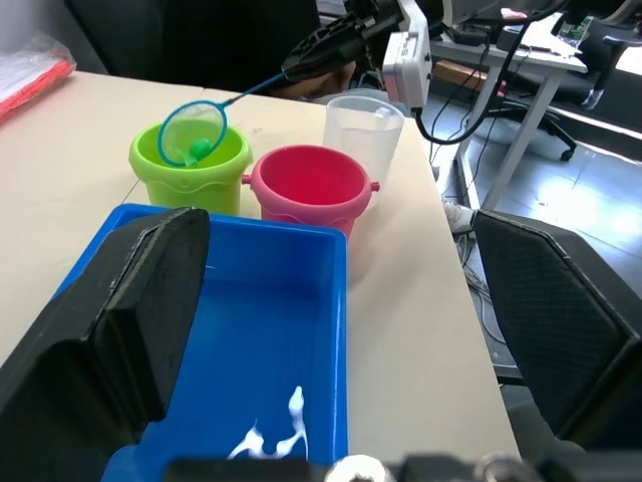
Please tell me whether point (566,391) or point (208,171) is farther from the camera. -> point (208,171)
farther from camera: point (538,363) or point (478,334)? -> point (478,334)
Point (478,334) to point (566,391), how far? -> roughly 32.6 cm
distance camera point (302,315) -> roughly 34.2 cm
Tell me the distance between the camera and point (191,106). -> roughly 40.0 cm
Tell me how far into the scene point (336,291) sits, measured from the camera. -> roughly 28.3 cm
Please estimate how far point (302,315) lies from point (208,171). -> roughly 15.3 cm
